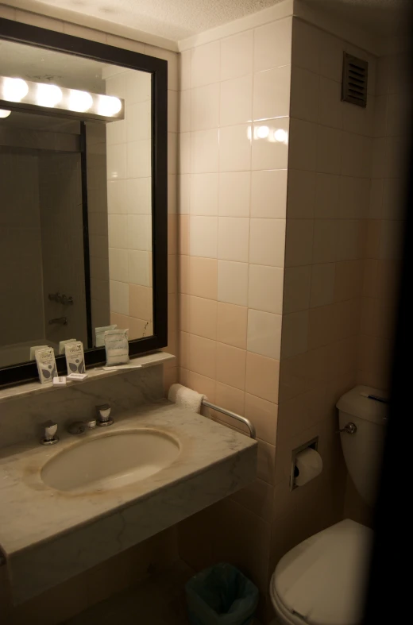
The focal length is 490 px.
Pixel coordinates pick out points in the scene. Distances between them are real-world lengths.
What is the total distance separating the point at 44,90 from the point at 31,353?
33.0 inches

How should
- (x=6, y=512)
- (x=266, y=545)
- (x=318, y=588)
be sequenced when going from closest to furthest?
(x=6, y=512) → (x=318, y=588) → (x=266, y=545)

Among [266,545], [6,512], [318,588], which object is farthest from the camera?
[266,545]

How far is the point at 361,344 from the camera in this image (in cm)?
201

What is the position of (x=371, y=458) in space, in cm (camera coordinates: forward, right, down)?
(181, 61, 54)

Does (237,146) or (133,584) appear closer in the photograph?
(237,146)

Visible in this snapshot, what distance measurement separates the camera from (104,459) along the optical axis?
163 centimetres

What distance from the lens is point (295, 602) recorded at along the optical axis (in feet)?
4.69

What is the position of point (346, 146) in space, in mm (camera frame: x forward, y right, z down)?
(1738, 501, -594)

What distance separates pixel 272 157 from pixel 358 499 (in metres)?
1.46

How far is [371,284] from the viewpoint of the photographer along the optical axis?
6.40 feet

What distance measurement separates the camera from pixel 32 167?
64.6 inches

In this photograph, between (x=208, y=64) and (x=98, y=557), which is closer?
(x=98, y=557)

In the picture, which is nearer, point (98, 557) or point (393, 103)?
point (98, 557)

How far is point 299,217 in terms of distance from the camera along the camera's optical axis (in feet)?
5.20

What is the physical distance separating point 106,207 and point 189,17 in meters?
0.70

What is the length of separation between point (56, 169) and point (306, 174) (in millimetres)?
859

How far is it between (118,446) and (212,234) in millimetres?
822

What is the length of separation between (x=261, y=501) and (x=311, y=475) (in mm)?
207

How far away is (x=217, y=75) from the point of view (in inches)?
66.4

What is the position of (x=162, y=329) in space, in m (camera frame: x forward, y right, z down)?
(1.91, -0.17, 0.07)

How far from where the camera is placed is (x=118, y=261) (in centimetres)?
190

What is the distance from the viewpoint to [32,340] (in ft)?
5.39
